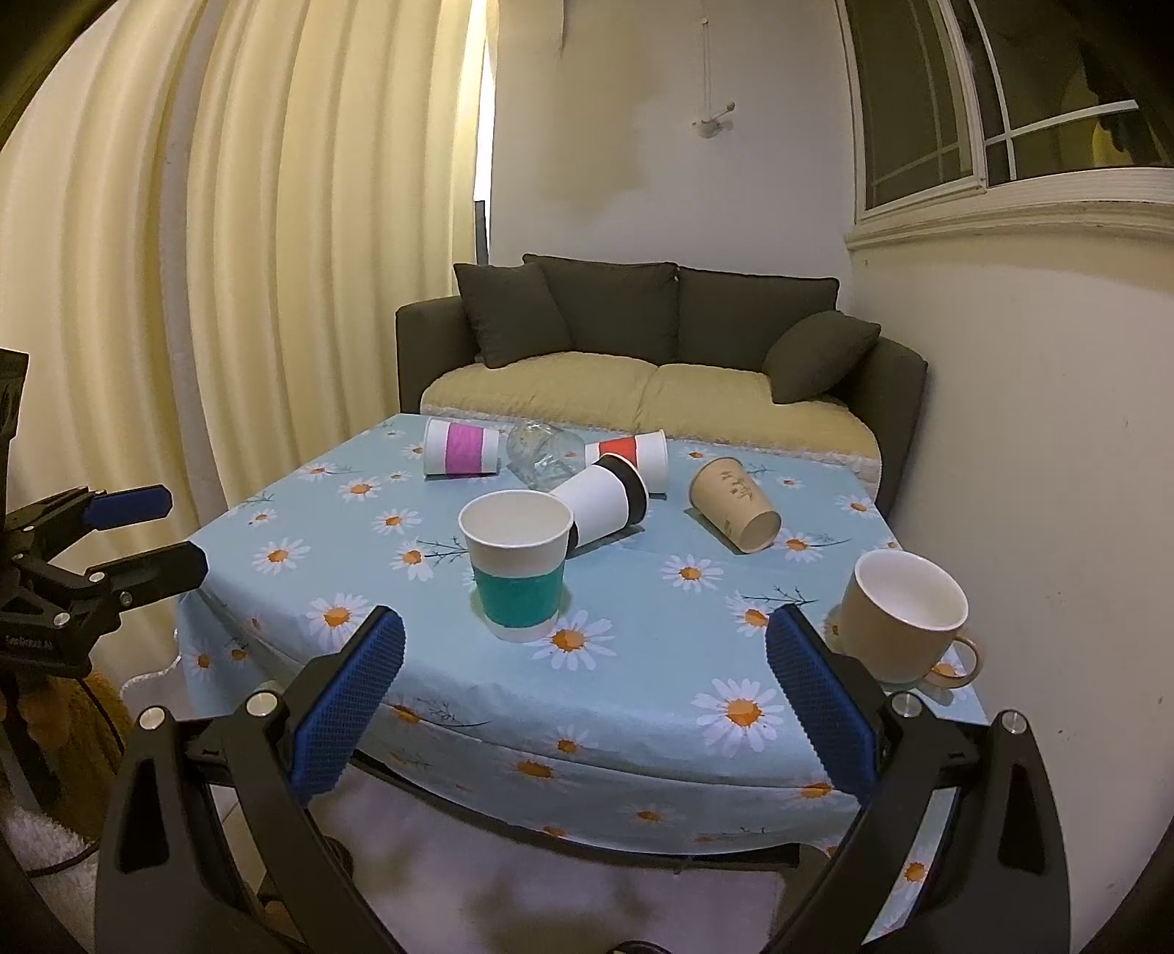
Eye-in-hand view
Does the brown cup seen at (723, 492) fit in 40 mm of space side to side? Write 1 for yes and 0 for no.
0
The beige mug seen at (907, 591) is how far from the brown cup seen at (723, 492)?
201 mm
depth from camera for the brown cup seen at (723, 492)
421 mm
